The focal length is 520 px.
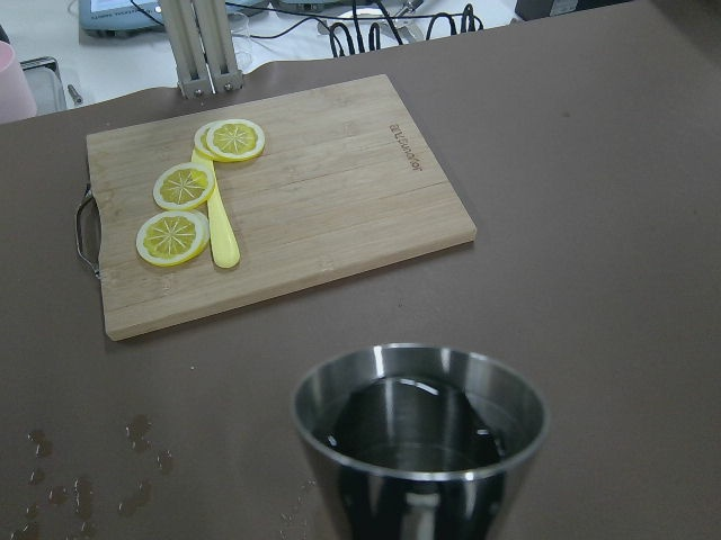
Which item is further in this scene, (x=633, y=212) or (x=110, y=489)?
(x=633, y=212)

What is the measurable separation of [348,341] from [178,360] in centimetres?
13.8

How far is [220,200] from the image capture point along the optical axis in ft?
1.582

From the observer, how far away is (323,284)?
464mm

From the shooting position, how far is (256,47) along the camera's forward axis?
0.812 metres

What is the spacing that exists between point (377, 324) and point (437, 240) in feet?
0.320

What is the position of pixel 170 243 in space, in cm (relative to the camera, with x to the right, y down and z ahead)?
(-16.5, -2.6, 45.3)

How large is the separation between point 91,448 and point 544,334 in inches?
14.38

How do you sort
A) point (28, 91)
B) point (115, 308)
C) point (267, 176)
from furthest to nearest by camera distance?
point (28, 91) → point (267, 176) → point (115, 308)

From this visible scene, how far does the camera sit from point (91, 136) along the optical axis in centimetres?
53.1

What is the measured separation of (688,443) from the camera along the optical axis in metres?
0.394

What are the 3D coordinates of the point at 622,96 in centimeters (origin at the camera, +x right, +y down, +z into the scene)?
(30.6, -20.8, 61.2)

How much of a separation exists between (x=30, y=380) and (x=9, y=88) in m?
0.387

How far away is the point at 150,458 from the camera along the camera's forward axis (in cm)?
38.1

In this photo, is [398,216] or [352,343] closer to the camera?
[352,343]

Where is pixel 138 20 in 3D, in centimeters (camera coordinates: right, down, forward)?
(-34.3, -38.9, 80.3)

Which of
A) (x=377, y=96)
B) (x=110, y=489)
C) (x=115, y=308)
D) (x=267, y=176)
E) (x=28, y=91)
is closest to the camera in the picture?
(x=110, y=489)

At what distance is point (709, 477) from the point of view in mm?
381

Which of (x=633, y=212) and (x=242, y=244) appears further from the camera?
(x=633, y=212)

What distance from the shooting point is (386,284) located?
465 millimetres

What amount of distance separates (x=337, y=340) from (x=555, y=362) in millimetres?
180

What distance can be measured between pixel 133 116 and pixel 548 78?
0.480 meters

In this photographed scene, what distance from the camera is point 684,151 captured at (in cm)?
56.5
